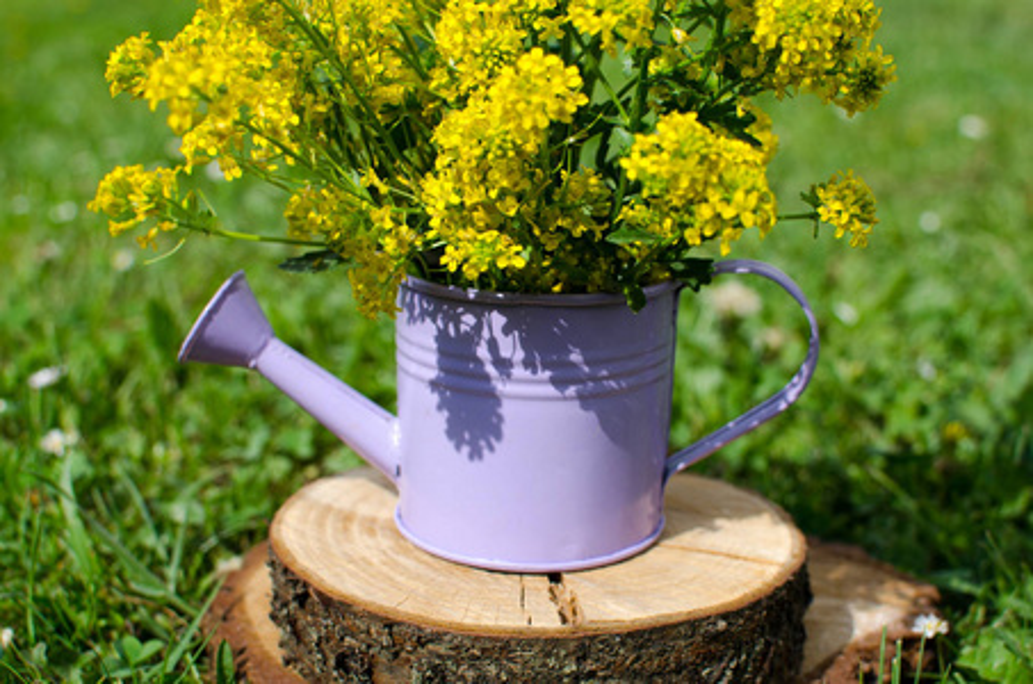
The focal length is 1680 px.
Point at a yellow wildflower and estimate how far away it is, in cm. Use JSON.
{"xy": [698, 183], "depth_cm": 57.5}
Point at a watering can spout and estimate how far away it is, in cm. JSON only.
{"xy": [290, 372], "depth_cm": 71.7}
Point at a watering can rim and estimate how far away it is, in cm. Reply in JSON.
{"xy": [534, 297], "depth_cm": 64.1}
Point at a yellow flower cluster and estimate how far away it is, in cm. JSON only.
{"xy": [495, 163], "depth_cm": 58.6}
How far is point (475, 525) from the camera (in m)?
0.682
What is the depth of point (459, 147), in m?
0.587
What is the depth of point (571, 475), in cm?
66.8
